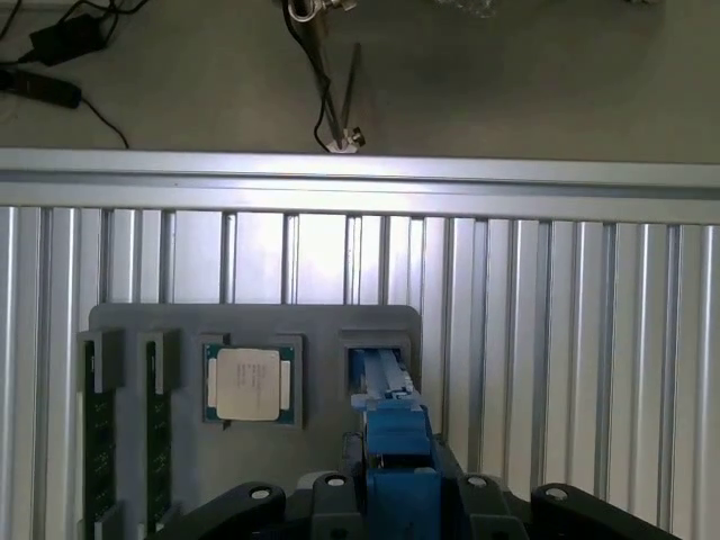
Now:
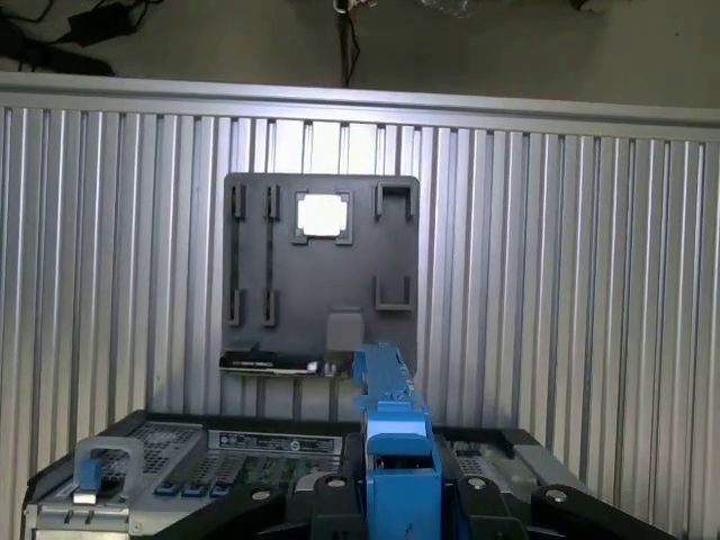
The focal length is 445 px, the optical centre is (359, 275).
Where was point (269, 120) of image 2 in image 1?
[165, 212]
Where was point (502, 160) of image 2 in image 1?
[567, 272]
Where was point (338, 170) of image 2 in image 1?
[282, 296]
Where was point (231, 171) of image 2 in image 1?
[103, 299]
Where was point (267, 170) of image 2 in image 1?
[163, 297]
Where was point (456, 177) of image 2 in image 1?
[486, 303]
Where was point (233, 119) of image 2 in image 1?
[106, 212]
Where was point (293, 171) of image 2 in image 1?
[205, 300]
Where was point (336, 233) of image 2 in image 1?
[275, 416]
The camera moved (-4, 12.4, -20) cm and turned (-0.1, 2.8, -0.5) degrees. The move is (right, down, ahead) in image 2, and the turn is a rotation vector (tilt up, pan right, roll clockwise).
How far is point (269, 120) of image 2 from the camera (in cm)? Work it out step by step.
Match in image 1: (165, 212)
Lens distortion: small
Without the rotation = (165, 212) rotated by (0.1, -2.8, 0.5) degrees = (139, 208)
Shift in x = 139 - 269 = -130 px
Pixels from centre = 139 - 359 = -220 px
Depth = (focal length * move right - pixels from centre * move ahead) / shift = (445 * (-4) - (-220) * (-20)) / (-130) = (-1780 - 4400) / (-130) = -6180 / (-130) = 47.5 cm
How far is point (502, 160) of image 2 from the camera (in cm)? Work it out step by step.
Match in image 1: (567, 272)
Lens distortion: small
Without the rotation = (567, 272) rotated by (0.1, -2.8, 0.5) degrees = (541, 273)
Shift in y = 273 - 160 = 113 px
Pixels from centre = 273 - 275 = -2 px
Depth = (focal length * move down - pixels from centre * move ahead) / shift = (445 * 12.4 - (-2) * (-20)) / 113 = (5518 - 40) / 113 = 5478 / 113 = 48.5 cm
